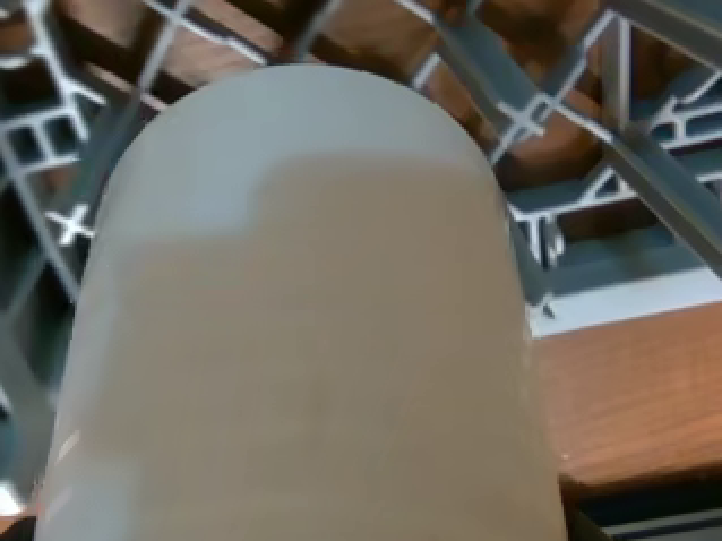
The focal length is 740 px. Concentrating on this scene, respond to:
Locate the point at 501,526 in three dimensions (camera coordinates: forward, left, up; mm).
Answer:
(75, -14, -26)

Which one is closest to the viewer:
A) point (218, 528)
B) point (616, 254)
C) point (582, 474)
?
point (218, 528)

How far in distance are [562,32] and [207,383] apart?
0.709ft

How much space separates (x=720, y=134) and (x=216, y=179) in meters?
0.224

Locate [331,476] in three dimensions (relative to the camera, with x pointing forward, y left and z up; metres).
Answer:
(0.069, 0.003, -0.020)

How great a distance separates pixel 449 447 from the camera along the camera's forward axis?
0.075 meters

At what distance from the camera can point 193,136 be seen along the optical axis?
3.78 inches

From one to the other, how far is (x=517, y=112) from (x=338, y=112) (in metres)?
0.084

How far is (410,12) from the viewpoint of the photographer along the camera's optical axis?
0.241 m

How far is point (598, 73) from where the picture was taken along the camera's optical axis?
0.254 meters

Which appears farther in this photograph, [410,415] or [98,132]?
[98,132]

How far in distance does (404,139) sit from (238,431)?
47 millimetres

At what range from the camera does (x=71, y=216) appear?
0.170 meters

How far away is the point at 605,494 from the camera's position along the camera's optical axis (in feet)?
1.249

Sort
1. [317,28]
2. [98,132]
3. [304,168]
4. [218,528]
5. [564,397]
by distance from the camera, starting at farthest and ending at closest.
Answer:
[564,397] → [317,28] → [98,132] → [304,168] → [218,528]

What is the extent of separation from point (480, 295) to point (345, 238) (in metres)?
0.019

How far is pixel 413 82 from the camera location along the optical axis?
0.247 meters

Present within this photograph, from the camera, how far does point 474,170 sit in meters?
0.106

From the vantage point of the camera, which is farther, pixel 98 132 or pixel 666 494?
pixel 666 494

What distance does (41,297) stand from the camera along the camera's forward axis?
260 millimetres

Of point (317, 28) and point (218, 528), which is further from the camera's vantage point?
point (317, 28)

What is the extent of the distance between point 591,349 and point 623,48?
13.5cm

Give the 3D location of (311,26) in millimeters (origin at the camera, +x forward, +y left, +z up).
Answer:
(239, 17, 78)
